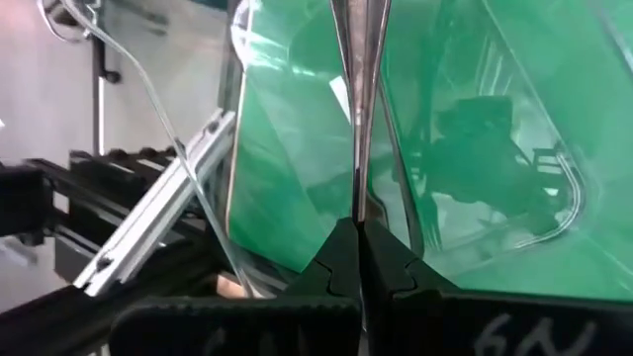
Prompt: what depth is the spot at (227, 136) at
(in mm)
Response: Approximately 250 millimeters

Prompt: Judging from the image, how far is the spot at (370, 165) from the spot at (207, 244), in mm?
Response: Approximately 147 millimeters

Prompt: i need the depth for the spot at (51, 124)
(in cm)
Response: Approximately 167.0 centimeters

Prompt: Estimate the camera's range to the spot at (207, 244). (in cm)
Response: Approximately 26.0 centimeters

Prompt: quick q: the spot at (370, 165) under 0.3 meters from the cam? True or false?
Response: True

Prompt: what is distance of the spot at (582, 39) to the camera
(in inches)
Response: Approximately 6.1 inches

